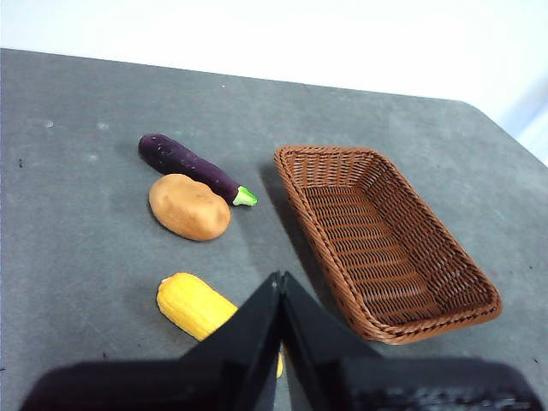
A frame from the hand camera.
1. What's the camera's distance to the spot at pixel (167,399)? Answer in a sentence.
The z-distance from the camera to the spot at pixel (167,399) is 5.2 centimeters.
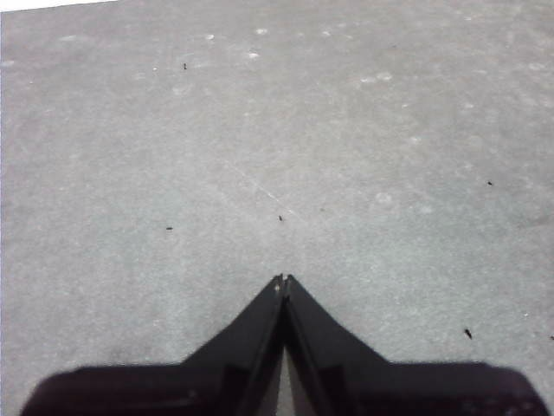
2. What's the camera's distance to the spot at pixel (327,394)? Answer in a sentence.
The z-distance from the camera to the spot at pixel (327,394) is 6.8 centimeters.
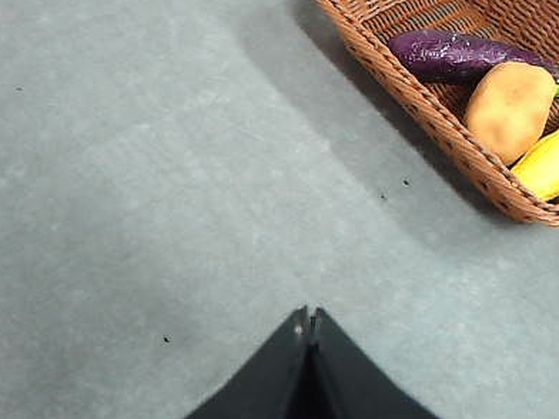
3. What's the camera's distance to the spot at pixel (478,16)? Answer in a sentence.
The z-distance from the camera to the spot at pixel (478,16) is 61.1 centimeters.
